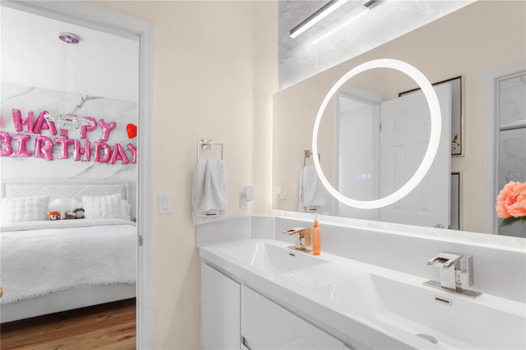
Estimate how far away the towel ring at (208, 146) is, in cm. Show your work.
Edges: (196, 150), (223, 150)
True size ≈ 16.1 cm
Size in pixels = 223 - 196 = 27 px
Focal length ≈ 260 px
Depth = focal length × true size / size in pixels = 260 × 16.1 / 27 = 155.0 cm
